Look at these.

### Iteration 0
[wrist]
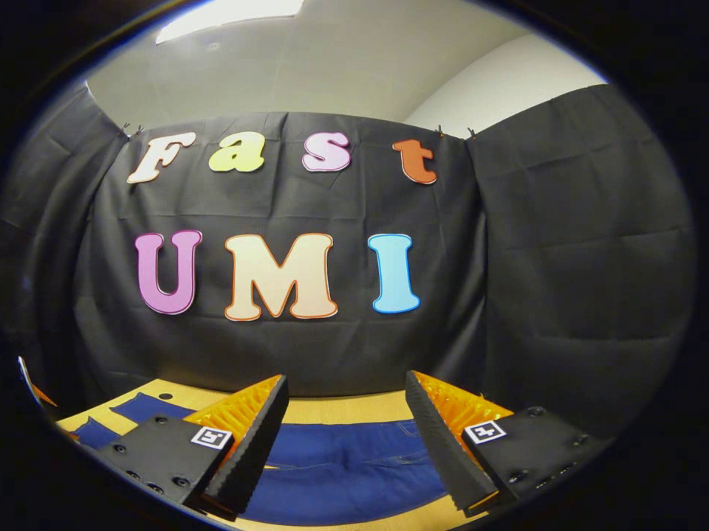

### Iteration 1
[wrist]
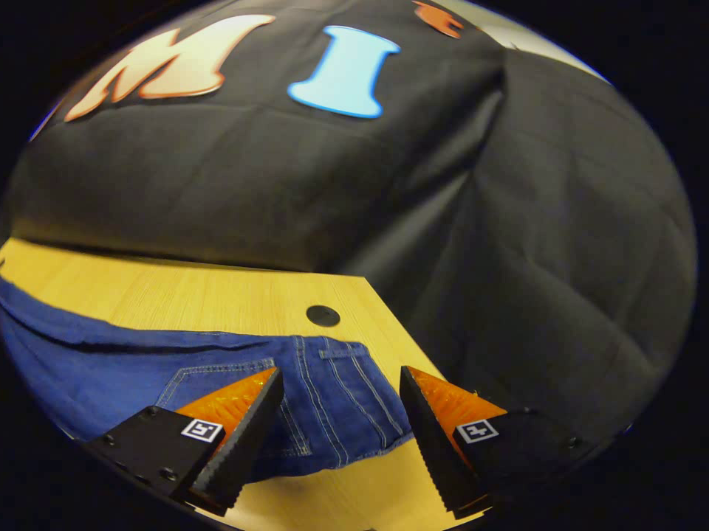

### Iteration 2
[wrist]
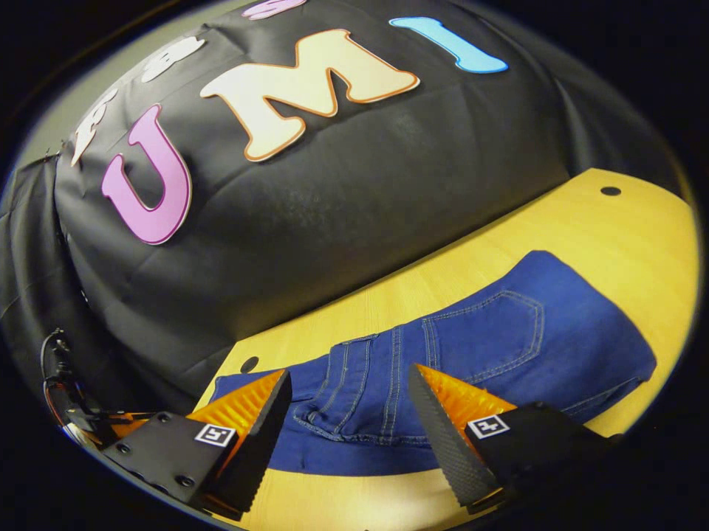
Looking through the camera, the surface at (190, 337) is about 52.4 cm away.
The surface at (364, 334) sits 36.9 cm from the camera.
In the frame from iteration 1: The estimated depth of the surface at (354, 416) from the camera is 17.3 cm.
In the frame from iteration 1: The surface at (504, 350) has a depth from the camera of 54.7 cm.
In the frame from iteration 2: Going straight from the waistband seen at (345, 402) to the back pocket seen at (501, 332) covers 18.2 cm.
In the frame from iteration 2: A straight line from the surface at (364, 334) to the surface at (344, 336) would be 4.0 cm long.
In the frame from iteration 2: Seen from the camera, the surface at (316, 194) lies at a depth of 38.9 cm.
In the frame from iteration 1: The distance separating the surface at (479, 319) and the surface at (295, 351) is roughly 59.0 cm.
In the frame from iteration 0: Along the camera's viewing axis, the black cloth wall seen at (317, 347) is 67.7 cm out.
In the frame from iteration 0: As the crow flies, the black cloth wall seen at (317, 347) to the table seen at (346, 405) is 25.2 cm.
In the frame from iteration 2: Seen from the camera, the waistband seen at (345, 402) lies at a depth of 21.5 cm.
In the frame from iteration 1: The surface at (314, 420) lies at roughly 15.9 cm from the camera.
